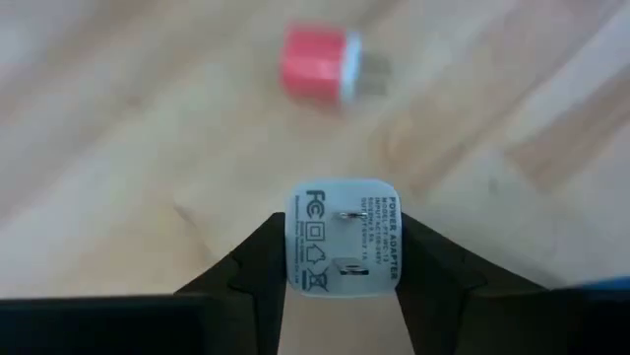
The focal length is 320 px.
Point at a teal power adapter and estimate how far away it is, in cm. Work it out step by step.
Pixel: (344, 237)
Opposite edges: (343, 179), (343, 297)
Span in pixels = 297 - 179 = 118 px
Real span: about 3.2 cm
Depth = focal length * real span / span in pixels = 320 * 3.2 / 118 = 8.7 cm
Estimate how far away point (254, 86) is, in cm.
17.3
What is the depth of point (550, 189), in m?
0.157
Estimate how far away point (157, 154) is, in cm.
16.9
